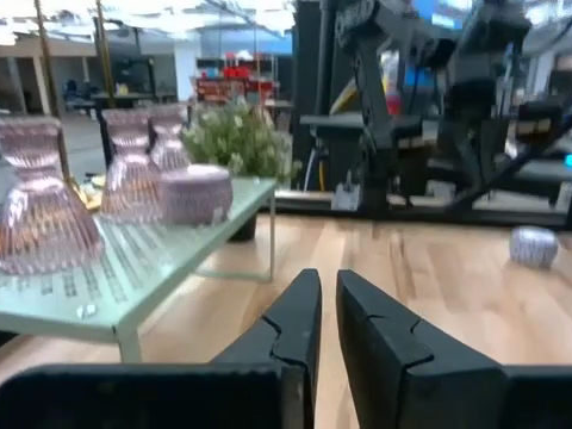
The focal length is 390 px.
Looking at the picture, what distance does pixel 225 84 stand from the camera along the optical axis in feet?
10.940

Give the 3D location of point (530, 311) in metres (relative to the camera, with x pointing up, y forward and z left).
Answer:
(-0.113, 0.438, -0.285)

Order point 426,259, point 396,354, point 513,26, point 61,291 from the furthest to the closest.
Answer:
point 426,259 → point 513,26 → point 61,291 → point 396,354

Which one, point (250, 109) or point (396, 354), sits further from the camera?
point (250, 109)

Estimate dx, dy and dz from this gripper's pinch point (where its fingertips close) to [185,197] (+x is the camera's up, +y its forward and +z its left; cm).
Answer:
(3.5, 22.0, 9.8)

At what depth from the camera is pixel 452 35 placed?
0.483 meters

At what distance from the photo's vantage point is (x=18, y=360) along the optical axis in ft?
1.219

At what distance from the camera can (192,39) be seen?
11.123ft

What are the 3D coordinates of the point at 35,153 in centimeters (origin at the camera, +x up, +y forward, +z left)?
(4.0, 25.2, 16.3)

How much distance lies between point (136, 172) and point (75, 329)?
181mm

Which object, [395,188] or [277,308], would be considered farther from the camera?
[395,188]

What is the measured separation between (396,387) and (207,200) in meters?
0.288

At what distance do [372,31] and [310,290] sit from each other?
0.654 meters

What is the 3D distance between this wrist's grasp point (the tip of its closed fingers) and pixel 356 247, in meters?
0.504

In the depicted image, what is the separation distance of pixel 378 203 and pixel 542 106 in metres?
0.306

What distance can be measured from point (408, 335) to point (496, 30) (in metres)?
0.459

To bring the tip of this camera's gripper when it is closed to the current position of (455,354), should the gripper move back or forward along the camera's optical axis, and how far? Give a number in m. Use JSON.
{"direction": "back", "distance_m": 0.049}

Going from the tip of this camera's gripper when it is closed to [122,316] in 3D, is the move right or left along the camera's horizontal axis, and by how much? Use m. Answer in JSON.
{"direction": "left", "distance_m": 0.096}

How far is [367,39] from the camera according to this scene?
64.9 centimetres

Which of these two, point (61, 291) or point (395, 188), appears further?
point (395, 188)

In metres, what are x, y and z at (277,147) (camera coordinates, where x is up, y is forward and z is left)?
(0.108, 0.621, 0.014)

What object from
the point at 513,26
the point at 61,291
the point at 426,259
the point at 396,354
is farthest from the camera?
the point at 426,259

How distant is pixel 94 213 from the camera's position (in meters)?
0.359

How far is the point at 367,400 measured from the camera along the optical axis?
0.077 m

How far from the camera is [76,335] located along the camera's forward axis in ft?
0.640

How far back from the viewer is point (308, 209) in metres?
0.741

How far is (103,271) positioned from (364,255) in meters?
0.402
